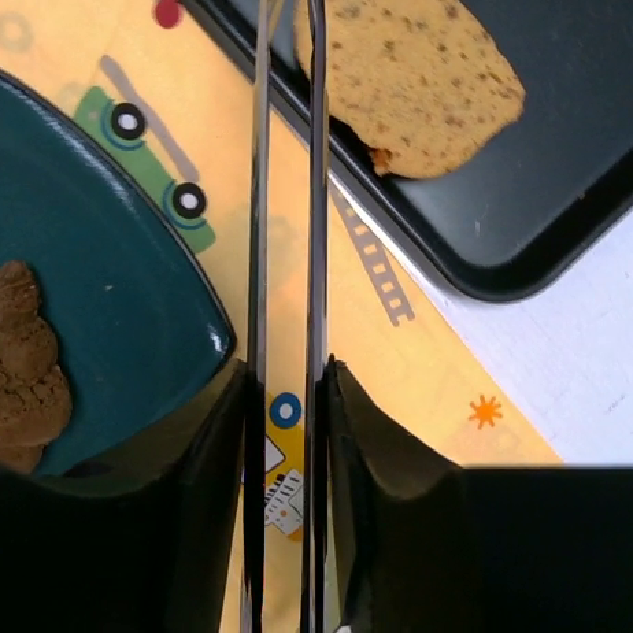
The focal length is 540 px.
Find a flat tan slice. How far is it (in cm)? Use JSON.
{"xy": [413, 65], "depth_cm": 24.2}
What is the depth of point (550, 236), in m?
0.276
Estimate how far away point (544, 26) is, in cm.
26.7
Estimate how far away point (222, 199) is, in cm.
26.6
